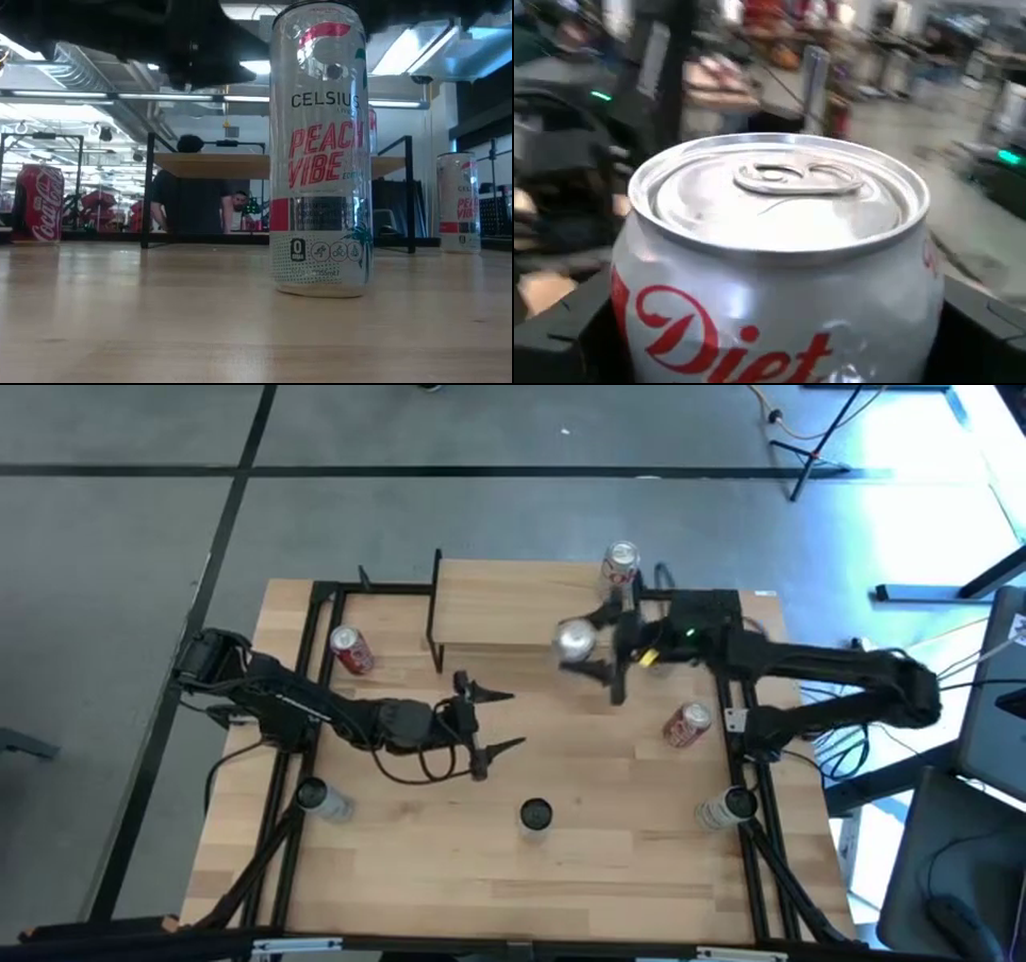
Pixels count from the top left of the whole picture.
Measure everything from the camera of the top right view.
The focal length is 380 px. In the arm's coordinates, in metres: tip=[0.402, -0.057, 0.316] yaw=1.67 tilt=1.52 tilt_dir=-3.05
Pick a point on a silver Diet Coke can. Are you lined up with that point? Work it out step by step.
Silver Diet Coke can: pixel (772, 268)
Where the gripper would land if lowered straight down: (754, 272)
Error right in the picture ≈ -0.005 m (measured parallel to the ground, though from here the point appears right of the landing spot)
Error up in the picture ≈ -0.044 m
Picture right, in the arm's axes = (cos(yaw), sin(yaw)) = (cos(1.67), sin(1.67)) = (-0.099, 0.995)
Picture up, in the arm's axes = (-sin(yaw), cos(yaw)) = (-0.995, -0.099)
Move = error right × picture right + error up × picture up = -0.005 × (-0.099, 0.995) + (-0.044) × (-0.995, -0.099) = (0.044, -0.001) m
New position = tip + move = (0.402, -0.057) + (0.044, -0.001) = (0.446, -0.058) m
Distance to move = √(0.044² + (-0.001)²) = 0.044 m
Lined up (within 0.02 m)? 0.044 ≥ 0.02, so no
